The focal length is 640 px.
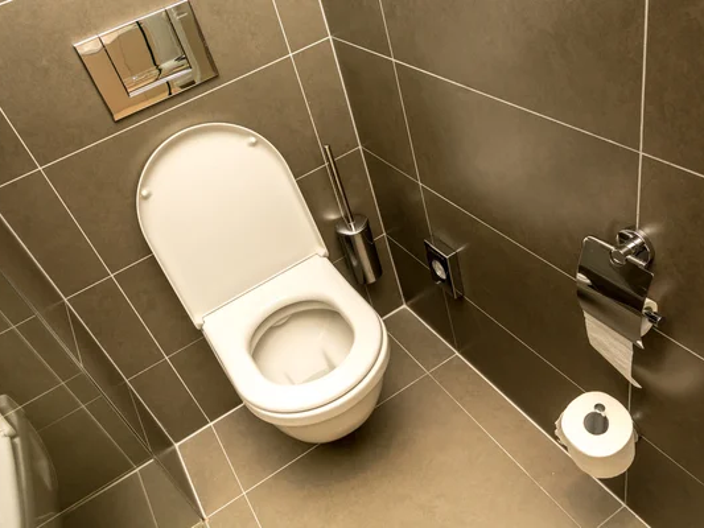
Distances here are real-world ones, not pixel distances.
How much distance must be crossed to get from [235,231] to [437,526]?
873 mm

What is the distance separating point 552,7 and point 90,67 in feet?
3.06

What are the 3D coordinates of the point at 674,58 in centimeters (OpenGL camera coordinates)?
(38, 24, -74)

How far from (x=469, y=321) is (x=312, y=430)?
1.78 feet

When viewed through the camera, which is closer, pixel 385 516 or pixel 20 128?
pixel 20 128

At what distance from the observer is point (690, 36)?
71 cm

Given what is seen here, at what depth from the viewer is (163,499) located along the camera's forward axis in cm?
156

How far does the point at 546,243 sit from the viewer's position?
1.18m

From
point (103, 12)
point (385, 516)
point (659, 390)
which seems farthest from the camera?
point (385, 516)

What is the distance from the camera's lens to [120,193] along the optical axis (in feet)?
4.86

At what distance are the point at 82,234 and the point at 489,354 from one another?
42.2 inches

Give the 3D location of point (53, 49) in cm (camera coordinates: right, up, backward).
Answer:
(-60, 43, -129)

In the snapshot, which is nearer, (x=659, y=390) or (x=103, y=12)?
(x=659, y=390)

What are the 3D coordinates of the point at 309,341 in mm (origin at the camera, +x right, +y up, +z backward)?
(-115, -211, -1740)

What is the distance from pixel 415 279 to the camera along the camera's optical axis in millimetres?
1924

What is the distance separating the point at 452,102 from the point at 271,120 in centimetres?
53

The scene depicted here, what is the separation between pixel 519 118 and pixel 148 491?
1.17m

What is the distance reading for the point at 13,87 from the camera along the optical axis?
1289mm

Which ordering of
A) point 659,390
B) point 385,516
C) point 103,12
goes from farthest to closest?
point 385,516
point 103,12
point 659,390

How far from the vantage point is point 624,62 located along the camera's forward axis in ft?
2.66

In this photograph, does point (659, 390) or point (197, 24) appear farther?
point (197, 24)

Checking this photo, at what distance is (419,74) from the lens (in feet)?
4.19

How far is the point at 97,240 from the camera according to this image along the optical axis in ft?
4.95
